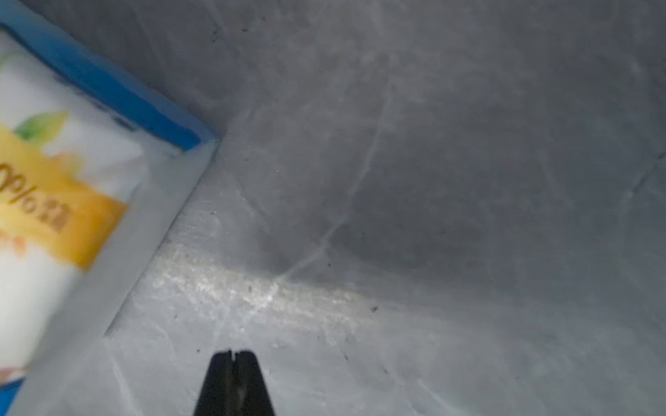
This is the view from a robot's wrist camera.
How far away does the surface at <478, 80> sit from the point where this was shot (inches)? Roughly 5 inches from the viewpoint.
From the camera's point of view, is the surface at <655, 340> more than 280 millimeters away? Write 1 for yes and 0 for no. 0
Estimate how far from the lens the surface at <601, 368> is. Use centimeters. The surface at <601, 368> sits about 15 centimeters away.
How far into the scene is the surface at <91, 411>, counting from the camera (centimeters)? Estimated at 15 centimeters.
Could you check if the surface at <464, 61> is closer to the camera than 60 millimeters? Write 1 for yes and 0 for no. 0
